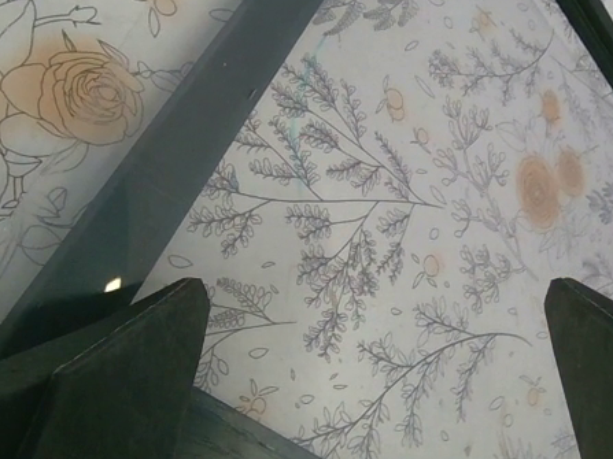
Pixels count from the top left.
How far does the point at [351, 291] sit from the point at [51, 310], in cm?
9.7 cm

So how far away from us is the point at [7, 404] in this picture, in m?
0.077 m

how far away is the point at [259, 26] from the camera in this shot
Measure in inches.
7.8 in

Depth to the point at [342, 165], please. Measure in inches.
8.4 in

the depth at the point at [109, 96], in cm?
16.7 cm

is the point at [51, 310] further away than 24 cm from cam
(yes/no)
No

